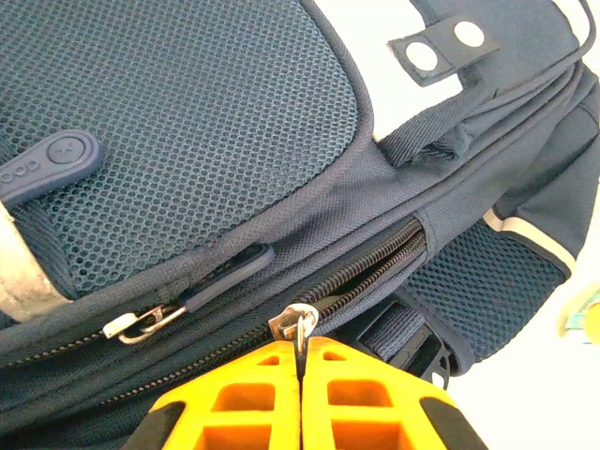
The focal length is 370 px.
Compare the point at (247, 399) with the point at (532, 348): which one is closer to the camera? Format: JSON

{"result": "point at (247, 399)"}

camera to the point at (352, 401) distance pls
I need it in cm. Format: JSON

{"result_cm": 7.4}

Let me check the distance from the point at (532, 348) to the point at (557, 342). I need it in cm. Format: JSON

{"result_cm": 2.3}

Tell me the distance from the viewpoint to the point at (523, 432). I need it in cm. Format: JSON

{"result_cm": 21.3}

